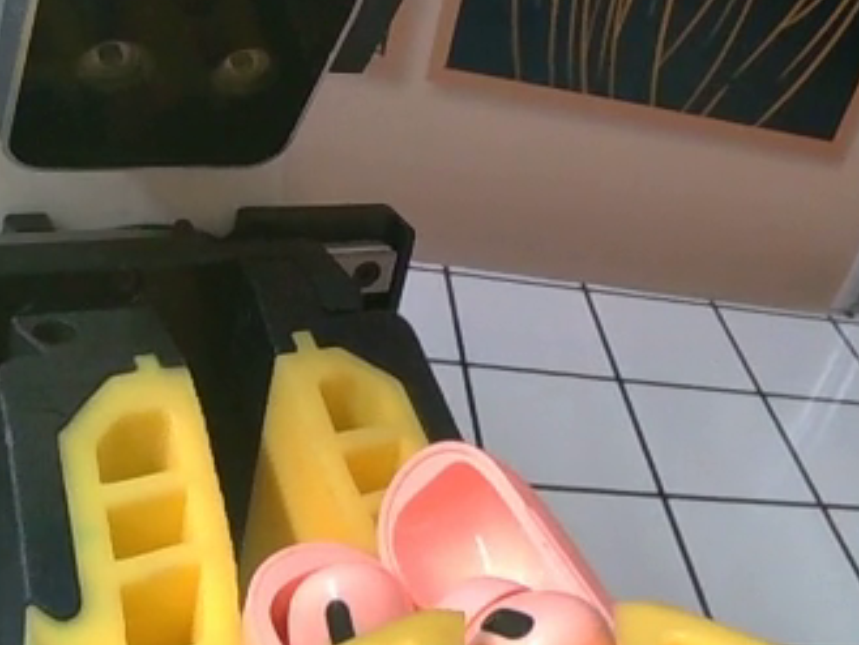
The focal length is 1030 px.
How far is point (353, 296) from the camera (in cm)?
17.3
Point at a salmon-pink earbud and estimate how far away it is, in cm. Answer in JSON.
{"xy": [345, 599], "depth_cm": 11.9}
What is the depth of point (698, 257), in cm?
82.9
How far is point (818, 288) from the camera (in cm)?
87.2
